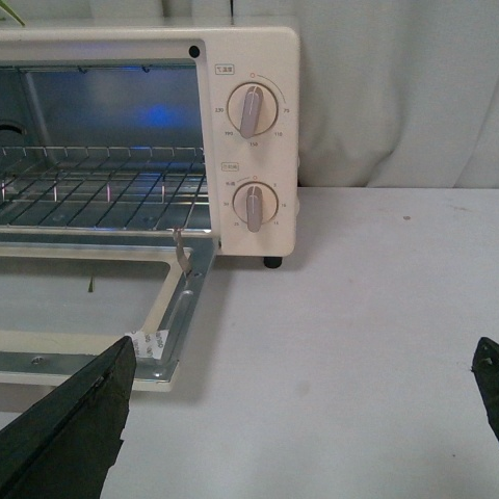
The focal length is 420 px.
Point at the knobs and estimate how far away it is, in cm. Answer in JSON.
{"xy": [254, 206], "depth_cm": 31.5}
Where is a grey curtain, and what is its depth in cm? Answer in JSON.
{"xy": [428, 94], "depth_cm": 47.1}
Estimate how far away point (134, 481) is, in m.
0.22
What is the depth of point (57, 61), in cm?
28.4
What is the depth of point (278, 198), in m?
0.33
